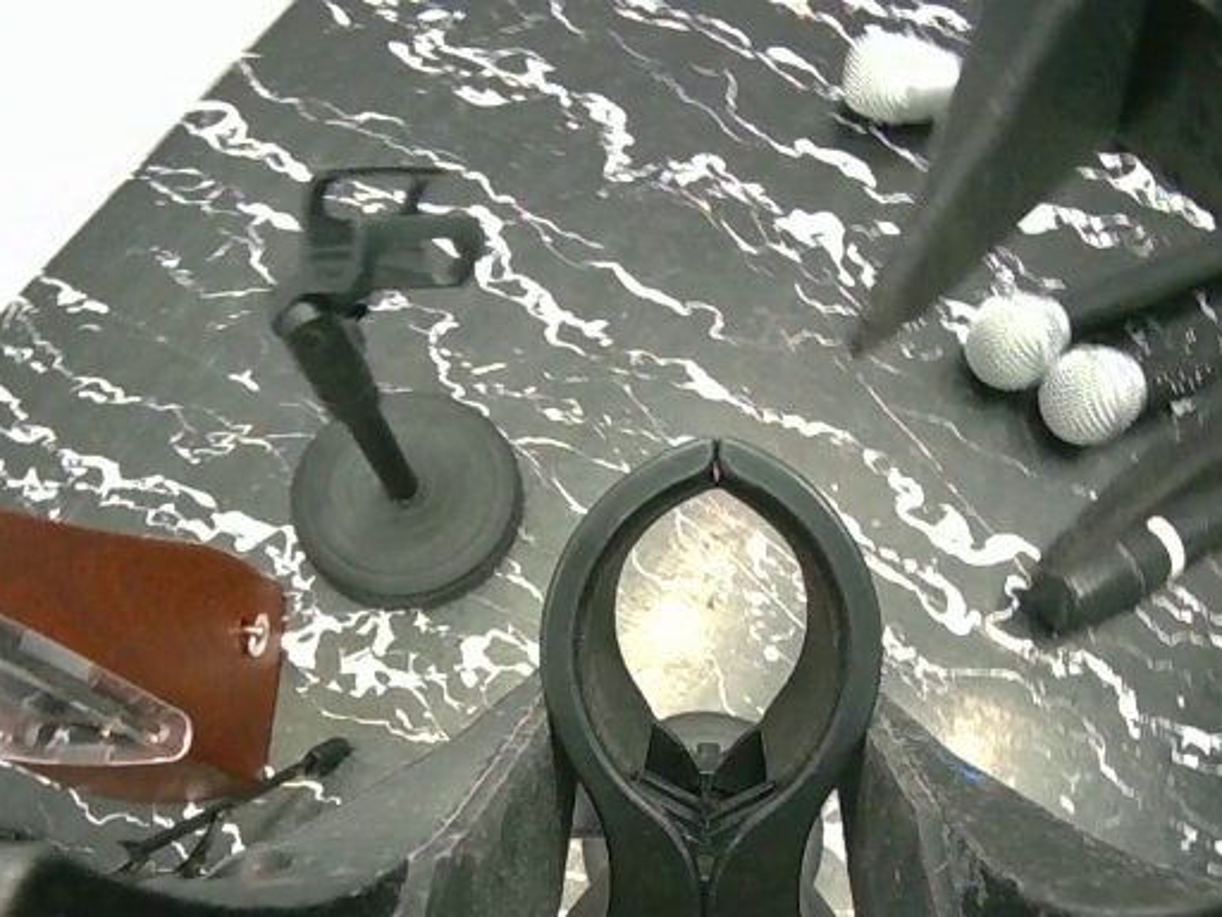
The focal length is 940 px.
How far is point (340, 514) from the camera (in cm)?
45.6
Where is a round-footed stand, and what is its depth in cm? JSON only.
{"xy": [421, 550], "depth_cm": 45.6}
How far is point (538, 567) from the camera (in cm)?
47.9
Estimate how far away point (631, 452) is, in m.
0.502
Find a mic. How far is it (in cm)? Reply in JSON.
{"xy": [898, 77], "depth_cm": 54.5}
